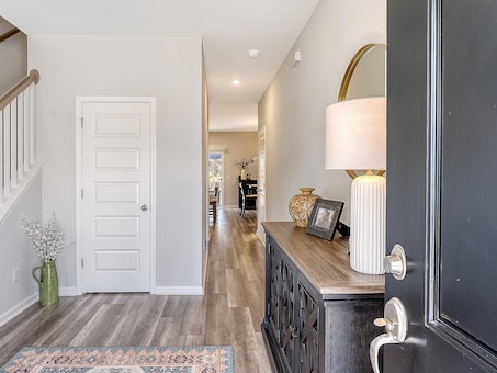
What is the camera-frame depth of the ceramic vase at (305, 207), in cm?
195.2
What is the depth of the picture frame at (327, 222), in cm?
167.9
